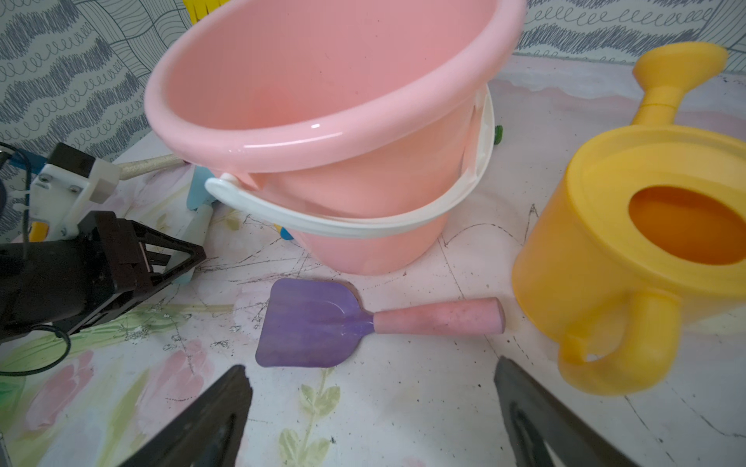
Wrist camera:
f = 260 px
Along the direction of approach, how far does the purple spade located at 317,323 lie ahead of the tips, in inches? 5 in
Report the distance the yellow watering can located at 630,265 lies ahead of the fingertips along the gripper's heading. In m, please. 0.03 m
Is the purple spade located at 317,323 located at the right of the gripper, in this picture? No
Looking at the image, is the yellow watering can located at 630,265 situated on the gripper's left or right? Right
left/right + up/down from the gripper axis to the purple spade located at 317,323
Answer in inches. 2 in left / 4 in down
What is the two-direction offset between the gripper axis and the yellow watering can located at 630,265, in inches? 5 in right / 1 in up
